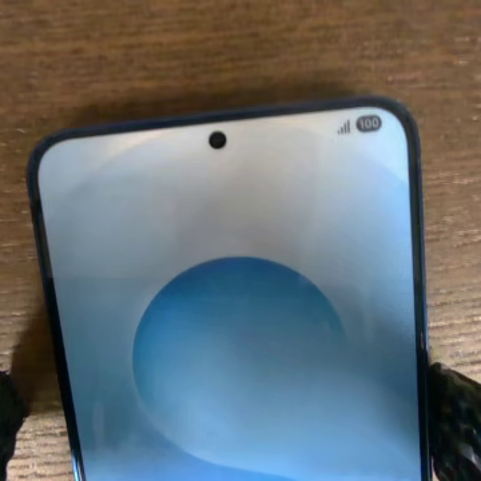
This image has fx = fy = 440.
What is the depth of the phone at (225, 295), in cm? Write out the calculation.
True size ~ 7.6 cm
Edges: (47, 303), (424, 287)
Size in the image = sqrt((424 - 47)**2 + (303 - 287)**2) = 377 px
Depth = focal length * true size / size in the image = 440 * 7.6 / 377 = 8.9 cm
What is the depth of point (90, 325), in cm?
8.9
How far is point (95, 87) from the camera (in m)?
0.093
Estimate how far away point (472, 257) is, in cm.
9.7
